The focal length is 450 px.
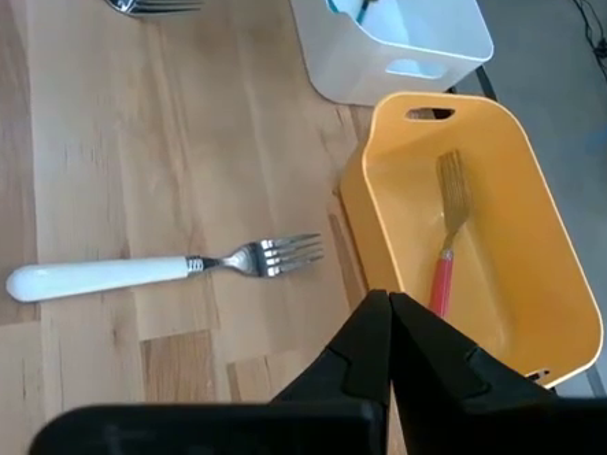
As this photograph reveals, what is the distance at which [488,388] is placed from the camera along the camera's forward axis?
5.8cm

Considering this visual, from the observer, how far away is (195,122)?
1.029ft

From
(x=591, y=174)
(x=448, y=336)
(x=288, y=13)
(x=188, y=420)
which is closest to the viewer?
(x=188, y=420)

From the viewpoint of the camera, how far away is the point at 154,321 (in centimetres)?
25.7

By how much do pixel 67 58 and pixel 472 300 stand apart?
0.330 meters

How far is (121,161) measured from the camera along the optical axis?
284mm

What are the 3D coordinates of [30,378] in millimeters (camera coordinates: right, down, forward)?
(-130, 73, 227)

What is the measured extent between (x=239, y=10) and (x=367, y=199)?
0.198 m

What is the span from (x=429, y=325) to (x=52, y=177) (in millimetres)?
250

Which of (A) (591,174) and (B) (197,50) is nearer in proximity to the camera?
(B) (197,50)

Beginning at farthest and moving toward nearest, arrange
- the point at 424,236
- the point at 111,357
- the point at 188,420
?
the point at 424,236, the point at 111,357, the point at 188,420

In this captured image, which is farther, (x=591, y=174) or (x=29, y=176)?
(x=591, y=174)

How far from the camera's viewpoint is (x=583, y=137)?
84.71 inches

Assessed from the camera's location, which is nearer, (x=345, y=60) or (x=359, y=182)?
(x=359, y=182)

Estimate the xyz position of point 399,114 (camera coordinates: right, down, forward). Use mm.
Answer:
(67, -79, 305)

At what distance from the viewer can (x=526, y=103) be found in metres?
2.052

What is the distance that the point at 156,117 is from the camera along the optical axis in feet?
0.995

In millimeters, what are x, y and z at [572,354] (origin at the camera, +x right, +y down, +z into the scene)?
(185, 87, 286)

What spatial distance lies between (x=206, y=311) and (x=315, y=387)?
0.219 m

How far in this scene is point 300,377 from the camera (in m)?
0.065

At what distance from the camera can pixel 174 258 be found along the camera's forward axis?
0.882 ft

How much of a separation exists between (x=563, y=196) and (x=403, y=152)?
1904mm

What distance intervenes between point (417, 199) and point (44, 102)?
0.265m
